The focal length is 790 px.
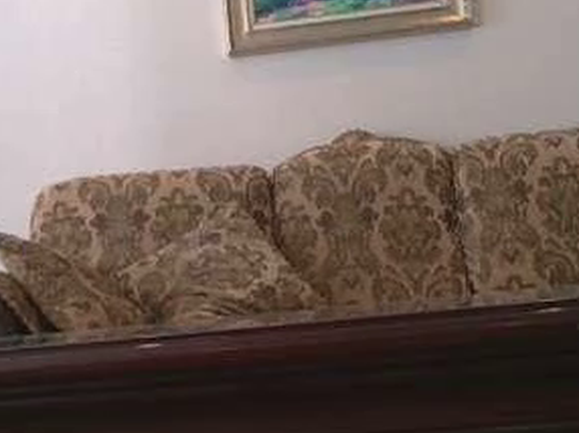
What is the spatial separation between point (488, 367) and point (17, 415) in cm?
30.9

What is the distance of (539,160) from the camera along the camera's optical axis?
2234 millimetres

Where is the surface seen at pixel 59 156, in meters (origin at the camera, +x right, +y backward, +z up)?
(-0.772, -2.642, 0.200)

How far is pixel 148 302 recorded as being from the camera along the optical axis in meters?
2.013

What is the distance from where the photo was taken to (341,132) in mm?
2594

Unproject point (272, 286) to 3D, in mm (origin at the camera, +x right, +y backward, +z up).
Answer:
(-45, -2042, -182)

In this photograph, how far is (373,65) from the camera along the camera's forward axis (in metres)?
2.608

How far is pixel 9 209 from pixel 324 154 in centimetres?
109.8

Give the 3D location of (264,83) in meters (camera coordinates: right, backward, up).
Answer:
(-0.085, -2.624, 0.428)

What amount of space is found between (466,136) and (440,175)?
1.092 feet

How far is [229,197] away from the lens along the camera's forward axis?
7.485 feet

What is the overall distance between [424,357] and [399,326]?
0.97 inches

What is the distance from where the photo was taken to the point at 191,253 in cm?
210.0

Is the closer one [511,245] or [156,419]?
[156,419]

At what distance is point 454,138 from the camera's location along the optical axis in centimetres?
256.7

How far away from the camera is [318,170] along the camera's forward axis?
7.608 feet

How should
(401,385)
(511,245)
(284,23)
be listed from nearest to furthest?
(401,385) < (511,245) < (284,23)

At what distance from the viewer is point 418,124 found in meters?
2.580

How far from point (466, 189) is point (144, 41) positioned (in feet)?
3.841

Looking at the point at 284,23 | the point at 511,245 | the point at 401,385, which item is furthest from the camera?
the point at 284,23

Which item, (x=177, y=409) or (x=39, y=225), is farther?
(x=39, y=225)

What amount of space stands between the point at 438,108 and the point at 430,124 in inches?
2.25

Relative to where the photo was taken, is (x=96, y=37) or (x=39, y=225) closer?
(x=39, y=225)
